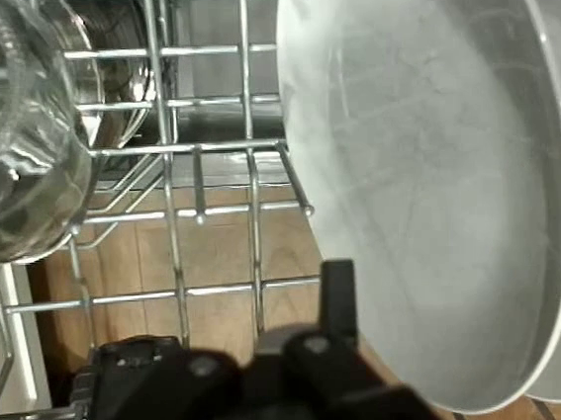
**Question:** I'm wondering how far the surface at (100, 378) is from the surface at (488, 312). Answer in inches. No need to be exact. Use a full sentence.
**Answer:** The distance separating the surface at (488, 312) and the surface at (100, 378) is roughly 8 inches.

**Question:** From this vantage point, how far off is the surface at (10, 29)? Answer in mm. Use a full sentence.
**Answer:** In camera coordinates, the surface at (10, 29) has a depth of 200 millimetres.

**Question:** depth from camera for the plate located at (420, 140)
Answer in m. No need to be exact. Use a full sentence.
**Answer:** The distance between the lens and the plate located at (420, 140) is 0.25 metres.

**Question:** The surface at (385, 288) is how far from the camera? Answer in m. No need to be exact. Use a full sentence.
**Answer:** Along the camera's viewing axis, the surface at (385, 288) is 0.30 metres out.

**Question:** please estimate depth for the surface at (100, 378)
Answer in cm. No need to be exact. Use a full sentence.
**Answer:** Looking through the camera, the surface at (100, 378) is about 37 centimetres away.

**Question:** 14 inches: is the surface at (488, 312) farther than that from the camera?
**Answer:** no

